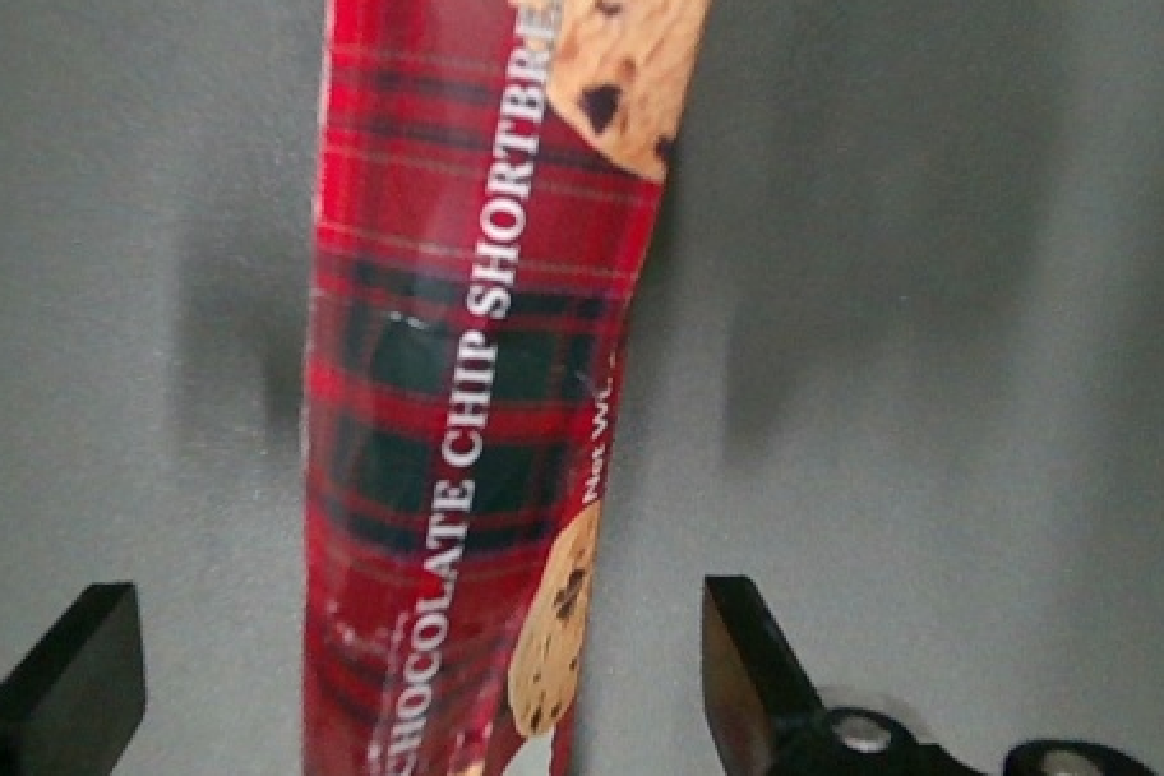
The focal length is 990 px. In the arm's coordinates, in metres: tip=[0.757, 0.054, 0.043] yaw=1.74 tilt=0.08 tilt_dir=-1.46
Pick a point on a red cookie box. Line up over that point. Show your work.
Red cookie box: pixel (493, 384)
Where the gripper would land: (414, 585)
Gap right in the picture ≈ 0.017 m
Gap up in the picture ≈ 0.050 m
Picture right, in the arm's axes = (cos(yaw), sin(yaw)) = (cos(1.74), sin(1.74)) = (-0.168, 0.986)
Picture up, in the arm's axes = (-sin(yaw), cos(yaw)) = (-0.986, -0.168)
Move = gap right · picture right + gap up · picture up = 0.017 · (-0.168, 0.986) + 0.050 · (-0.986, -0.168) = (-0.052, 0.008) m
Target = tip + move = (0.757, 0.054) + (-0.052, 0.008) = (0.705, 0.062) m
Distance to move = √((-0.052)² + 0.008²) = 0.053 m
Already lined up (within 0.02 m)? 0.053 ≥ 0.02, so no
